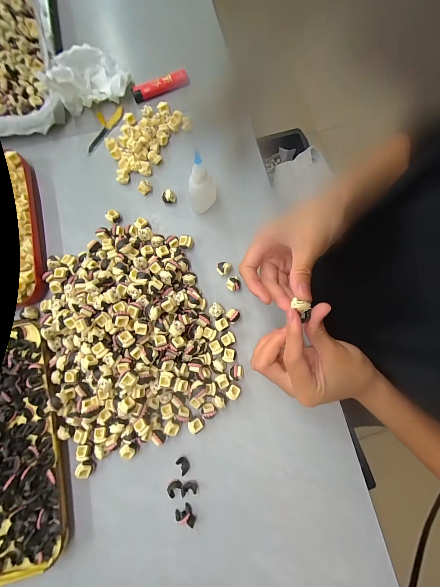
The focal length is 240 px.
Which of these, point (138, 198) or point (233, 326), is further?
point (138, 198)

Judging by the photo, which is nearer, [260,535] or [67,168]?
[260,535]

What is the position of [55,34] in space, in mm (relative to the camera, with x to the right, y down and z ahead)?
(-231, -365, 342)

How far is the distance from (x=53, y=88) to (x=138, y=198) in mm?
162

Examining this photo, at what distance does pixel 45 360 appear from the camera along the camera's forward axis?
0.26 meters

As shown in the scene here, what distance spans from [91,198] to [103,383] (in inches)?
9.01

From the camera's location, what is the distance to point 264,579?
0.789 ft

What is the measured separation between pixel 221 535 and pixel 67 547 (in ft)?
0.51

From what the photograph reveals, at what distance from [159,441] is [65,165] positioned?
36.3 cm

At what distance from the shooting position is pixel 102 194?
310 mm

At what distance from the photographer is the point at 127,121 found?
1.068 feet

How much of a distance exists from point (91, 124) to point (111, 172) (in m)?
0.09

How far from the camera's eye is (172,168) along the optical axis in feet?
1.05

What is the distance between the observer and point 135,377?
0.23 meters

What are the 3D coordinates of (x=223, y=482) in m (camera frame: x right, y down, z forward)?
(0.004, 0.201, 0.258)

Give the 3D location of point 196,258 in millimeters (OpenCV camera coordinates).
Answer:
(-29, -43, 298)

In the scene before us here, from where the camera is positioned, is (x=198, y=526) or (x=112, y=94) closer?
(x=198, y=526)

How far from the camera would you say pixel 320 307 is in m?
0.20

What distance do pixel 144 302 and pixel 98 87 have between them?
30.9 cm

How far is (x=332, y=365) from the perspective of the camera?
21.5 cm

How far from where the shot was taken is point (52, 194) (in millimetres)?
313
